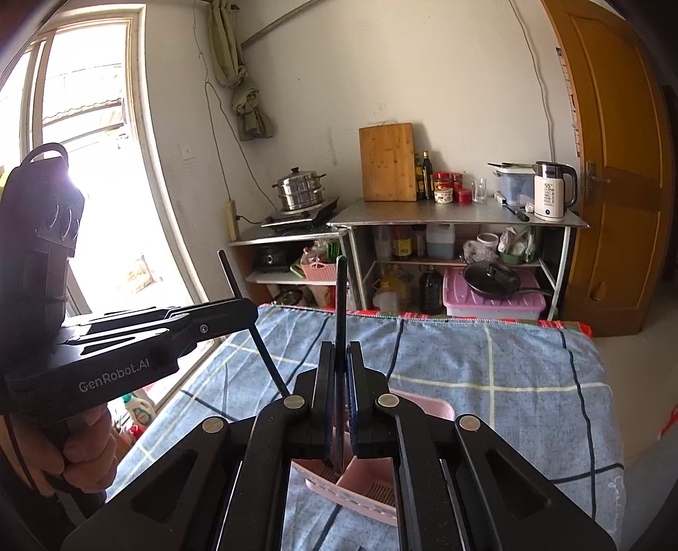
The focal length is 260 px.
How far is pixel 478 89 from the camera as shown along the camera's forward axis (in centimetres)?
92.8

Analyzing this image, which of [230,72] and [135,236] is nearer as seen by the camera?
[230,72]

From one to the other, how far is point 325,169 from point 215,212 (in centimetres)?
71.1

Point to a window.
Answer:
(85, 169)

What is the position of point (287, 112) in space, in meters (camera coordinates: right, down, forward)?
(-0.313, -1.087, 1.365)

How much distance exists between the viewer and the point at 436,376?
372mm

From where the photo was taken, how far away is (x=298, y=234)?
1.221m

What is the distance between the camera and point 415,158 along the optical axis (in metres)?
1.247

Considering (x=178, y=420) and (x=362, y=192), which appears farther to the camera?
(x=362, y=192)

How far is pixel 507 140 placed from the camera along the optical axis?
1.007 m

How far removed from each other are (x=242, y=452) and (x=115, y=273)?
4.103m

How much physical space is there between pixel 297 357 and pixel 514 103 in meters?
1.540

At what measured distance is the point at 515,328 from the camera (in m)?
0.399

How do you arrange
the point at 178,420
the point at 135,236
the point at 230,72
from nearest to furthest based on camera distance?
the point at 178,420
the point at 230,72
the point at 135,236

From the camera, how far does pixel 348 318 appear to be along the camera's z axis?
0.542 m

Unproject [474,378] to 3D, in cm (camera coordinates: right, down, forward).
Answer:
(21.2, 14.5, 34.5)

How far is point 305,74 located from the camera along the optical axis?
120.0 cm

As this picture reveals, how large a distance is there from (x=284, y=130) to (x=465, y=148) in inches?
42.95
